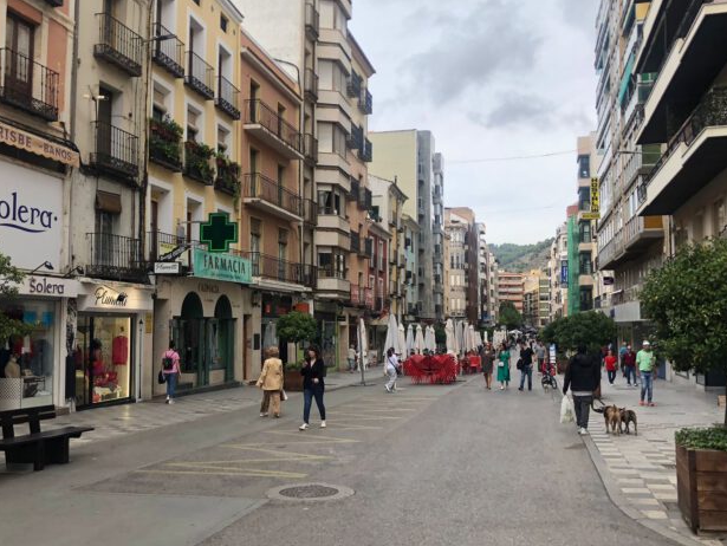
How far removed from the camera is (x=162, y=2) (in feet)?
80.0

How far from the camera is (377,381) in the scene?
33244mm

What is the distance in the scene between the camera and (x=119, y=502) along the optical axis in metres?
8.03

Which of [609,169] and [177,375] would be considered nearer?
[177,375]

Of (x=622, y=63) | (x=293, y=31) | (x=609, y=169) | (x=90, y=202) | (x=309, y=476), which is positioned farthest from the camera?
(x=609, y=169)

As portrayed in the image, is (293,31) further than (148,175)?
Yes

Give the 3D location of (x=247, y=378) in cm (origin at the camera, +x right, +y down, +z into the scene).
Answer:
(-476, 434, 2987)

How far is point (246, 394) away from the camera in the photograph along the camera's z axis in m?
24.8

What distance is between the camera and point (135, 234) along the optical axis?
2181cm

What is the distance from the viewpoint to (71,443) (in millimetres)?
13027

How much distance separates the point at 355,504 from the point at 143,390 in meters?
15.6

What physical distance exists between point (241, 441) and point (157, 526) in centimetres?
617

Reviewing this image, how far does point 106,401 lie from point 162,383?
3.10 metres

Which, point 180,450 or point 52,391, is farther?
point 52,391

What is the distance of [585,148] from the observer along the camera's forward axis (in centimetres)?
7960

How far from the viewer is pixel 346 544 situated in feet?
20.7

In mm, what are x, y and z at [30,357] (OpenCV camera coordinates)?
(-8018, 2032, 17321)

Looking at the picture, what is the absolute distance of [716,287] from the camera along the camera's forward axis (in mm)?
7321

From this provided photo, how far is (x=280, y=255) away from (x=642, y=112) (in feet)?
60.2

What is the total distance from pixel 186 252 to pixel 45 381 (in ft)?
23.8

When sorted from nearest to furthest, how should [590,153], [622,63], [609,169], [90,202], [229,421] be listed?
[229,421] < [90,202] < [622,63] < [609,169] < [590,153]

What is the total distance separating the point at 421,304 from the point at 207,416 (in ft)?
207

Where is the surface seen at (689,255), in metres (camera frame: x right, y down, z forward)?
(3.43, -0.18, 7.86)
